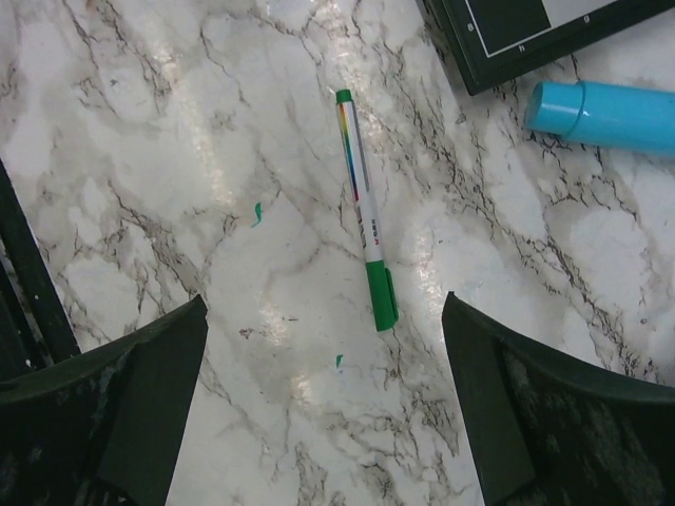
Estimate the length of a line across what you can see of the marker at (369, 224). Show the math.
Physical size ≈ 14.2 cm
Edge pixels: (345, 90), (388, 329)
Apparent size = √((388 - 345)² + (329 - 90)²) = 243 px
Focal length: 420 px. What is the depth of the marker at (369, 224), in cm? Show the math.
Depth = focal length × physical size / apparent size = 420 × 14.2 / 243 = 24.5 cm
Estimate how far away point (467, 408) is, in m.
0.123
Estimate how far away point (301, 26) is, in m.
0.241
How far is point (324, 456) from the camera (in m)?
0.267
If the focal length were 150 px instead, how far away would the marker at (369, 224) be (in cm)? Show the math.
Depth = focal length × physical size / apparent size = 150 × 14.2 / 243 = 8.8 cm
